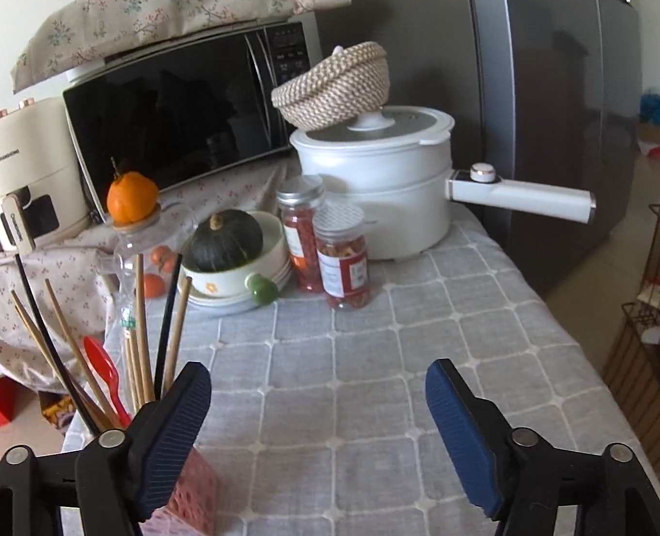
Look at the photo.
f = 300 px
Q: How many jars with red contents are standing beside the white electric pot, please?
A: Two jars
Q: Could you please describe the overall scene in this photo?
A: A table covered with a grey cloth holds a white electric pot with a long handle, jars, bowls, a dark green squash and a pink holder full of chopsticks. A microwave and a cream-coloured appliance stand behind it, with a dark, shiny refrigerator-like cabinet to the right. Two black gripper fingers with blue pads reach in from the bottom of the view.
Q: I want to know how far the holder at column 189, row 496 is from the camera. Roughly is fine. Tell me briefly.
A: 22 centimetres.
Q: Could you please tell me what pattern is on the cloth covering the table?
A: It has a grid of pale lines forming squares.
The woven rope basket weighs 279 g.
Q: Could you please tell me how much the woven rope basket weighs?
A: 279 g
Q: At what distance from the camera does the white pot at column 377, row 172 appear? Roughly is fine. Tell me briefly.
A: The depth is 42 centimetres.
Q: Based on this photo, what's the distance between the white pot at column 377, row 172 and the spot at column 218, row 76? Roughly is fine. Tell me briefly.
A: Looks like 36 centimetres.
